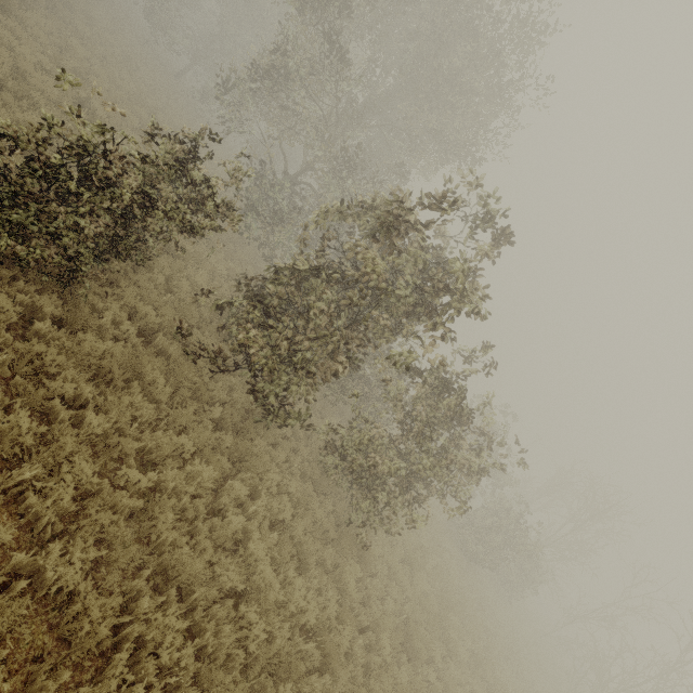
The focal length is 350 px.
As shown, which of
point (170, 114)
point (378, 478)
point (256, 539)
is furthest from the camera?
point (170, 114)

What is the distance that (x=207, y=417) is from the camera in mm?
7934

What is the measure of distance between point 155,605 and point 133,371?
381cm

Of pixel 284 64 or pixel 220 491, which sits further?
pixel 284 64

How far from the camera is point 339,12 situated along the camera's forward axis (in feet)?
40.6

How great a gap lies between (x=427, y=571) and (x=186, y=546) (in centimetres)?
1167

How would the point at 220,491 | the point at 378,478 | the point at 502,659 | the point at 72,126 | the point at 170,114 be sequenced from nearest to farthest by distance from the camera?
1. the point at 220,491
2. the point at 378,478
3. the point at 72,126
4. the point at 502,659
5. the point at 170,114

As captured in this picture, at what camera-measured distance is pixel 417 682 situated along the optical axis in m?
8.29

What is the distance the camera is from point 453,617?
1248 cm

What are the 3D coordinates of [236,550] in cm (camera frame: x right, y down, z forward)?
(-210, 390, 663)

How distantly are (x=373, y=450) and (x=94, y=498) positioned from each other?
20.0ft

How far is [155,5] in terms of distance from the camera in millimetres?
24547

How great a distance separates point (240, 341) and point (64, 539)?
3.99 m

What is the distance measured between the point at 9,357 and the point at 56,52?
1393 centimetres

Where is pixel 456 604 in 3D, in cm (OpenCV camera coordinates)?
(437, 1026, 1377)

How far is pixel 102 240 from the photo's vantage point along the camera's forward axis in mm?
6254

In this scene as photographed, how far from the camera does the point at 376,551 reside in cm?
1081

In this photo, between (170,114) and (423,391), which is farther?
(170,114)

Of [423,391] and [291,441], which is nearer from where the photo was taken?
[423,391]

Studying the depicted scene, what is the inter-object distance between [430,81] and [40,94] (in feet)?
46.8

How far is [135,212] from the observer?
5418mm

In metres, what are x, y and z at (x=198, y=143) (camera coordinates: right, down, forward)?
(-2.90, -3.98, 6.80)
